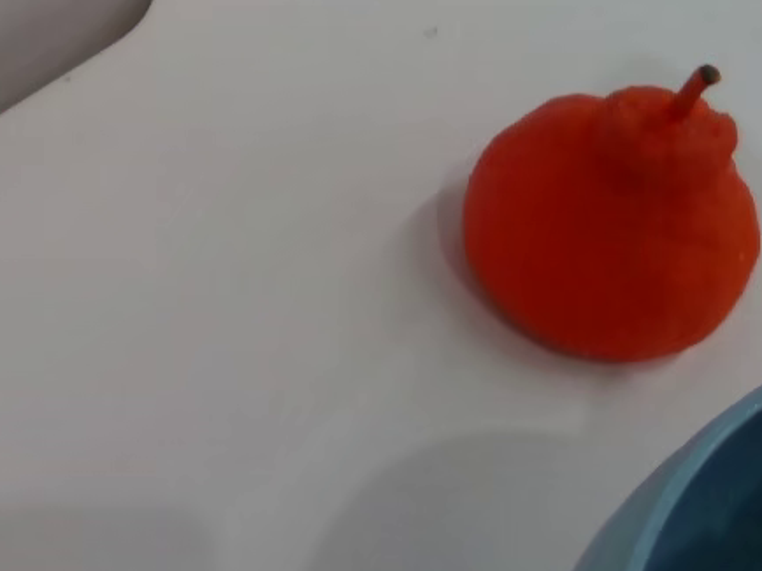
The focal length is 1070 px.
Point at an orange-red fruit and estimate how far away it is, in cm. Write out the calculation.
Location: (613, 232)
Edge pixels: (582, 96), (638, 359)
Apparent size = √((638 - 582)² + (359 - 96)²) = 269 px
True size ≈ 7.7 cm
Distance from the camera = focal length · true size / apparent size = 1070 · 7.7 / 269 = 30.6 cm
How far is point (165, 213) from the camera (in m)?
0.34
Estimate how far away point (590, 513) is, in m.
0.29
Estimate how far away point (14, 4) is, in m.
0.37
